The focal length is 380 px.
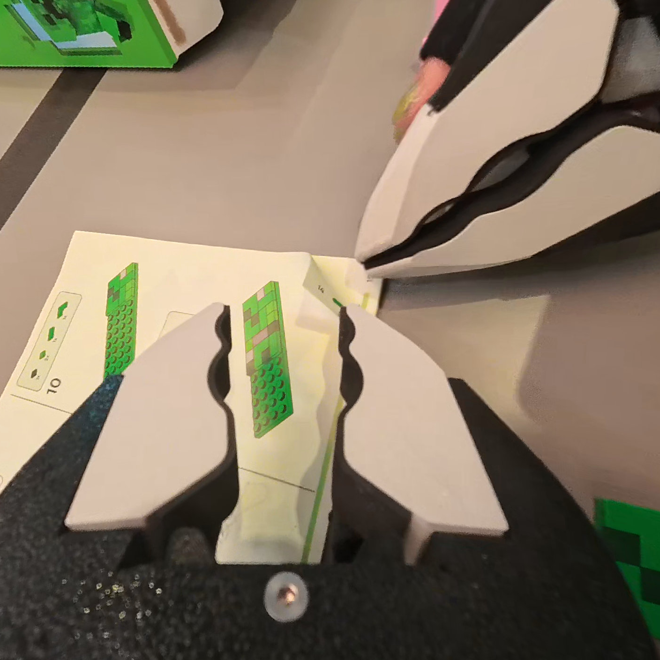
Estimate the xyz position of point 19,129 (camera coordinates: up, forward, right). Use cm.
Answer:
(15.0, 25.7, -23.5)

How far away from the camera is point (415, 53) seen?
0.701ft

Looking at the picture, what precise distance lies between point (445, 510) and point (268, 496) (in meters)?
0.091

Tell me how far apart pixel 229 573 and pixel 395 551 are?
0.084 feet

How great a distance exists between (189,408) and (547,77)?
0.406 ft

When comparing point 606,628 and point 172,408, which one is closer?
point 606,628

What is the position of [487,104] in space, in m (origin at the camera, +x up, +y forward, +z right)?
(0.062, 0.112, 0.042)

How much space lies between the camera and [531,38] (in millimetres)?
103

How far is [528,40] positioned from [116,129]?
0.242 metres

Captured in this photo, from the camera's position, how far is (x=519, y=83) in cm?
10.9

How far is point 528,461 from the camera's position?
7.8 centimetres

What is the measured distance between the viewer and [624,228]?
0.429 ft

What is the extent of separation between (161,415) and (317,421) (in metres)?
0.079

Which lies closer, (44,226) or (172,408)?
(172,408)

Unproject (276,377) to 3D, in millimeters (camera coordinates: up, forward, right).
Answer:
(-21, 157, -24)

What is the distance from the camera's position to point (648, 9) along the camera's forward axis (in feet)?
0.335

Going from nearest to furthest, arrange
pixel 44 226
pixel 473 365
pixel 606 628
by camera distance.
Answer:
1. pixel 606 628
2. pixel 473 365
3. pixel 44 226

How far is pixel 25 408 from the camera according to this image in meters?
0.169

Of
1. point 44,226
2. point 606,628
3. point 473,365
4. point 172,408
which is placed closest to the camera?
point 606,628

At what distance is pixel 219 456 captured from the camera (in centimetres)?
7.0

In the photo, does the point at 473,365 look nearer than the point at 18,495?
No

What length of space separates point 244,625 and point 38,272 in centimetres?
23.7

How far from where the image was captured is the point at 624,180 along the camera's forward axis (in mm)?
122
